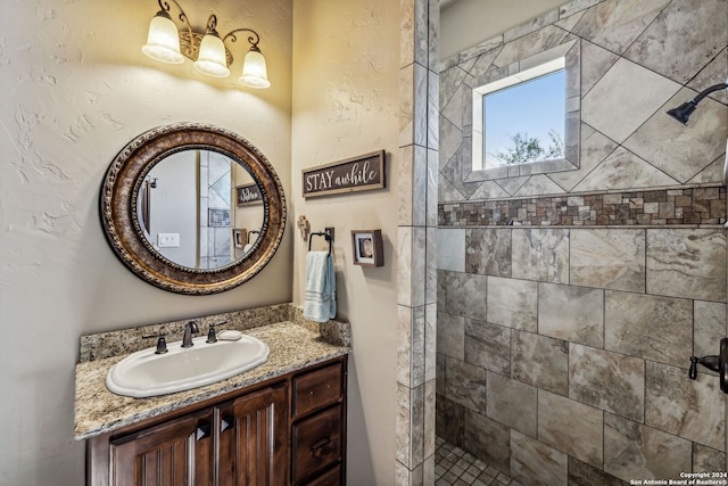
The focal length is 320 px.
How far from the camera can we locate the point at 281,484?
140 cm

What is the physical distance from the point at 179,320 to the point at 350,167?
1.17 metres

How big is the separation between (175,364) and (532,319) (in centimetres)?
197

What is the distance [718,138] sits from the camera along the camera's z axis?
1.39 m

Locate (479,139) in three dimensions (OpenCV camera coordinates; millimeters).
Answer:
(829, -743, 2301)

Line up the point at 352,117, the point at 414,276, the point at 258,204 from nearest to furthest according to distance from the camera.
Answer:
the point at 414,276, the point at 352,117, the point at 258,204

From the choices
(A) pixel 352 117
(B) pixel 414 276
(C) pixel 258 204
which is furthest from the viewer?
(C) pixel 258 204

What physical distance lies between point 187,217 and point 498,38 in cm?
223

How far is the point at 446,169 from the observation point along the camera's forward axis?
242 centimetres

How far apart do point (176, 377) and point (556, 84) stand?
266cm

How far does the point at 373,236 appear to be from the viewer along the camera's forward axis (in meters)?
1.44

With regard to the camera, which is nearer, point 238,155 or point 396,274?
point 396,274

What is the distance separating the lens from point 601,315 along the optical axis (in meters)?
1.72

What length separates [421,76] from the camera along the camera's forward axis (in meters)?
1.34

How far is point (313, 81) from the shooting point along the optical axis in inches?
73.3

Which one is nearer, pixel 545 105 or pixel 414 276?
pixel 414 276

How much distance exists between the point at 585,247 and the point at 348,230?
1.31 meters

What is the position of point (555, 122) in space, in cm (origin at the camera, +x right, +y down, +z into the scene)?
(120, -75, 201)

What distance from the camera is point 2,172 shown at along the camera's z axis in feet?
4.08

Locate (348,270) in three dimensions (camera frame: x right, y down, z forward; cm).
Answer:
(-8, 14, 164)

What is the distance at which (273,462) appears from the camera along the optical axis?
53.7 inches

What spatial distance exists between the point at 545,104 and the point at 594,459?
2098 millimetres
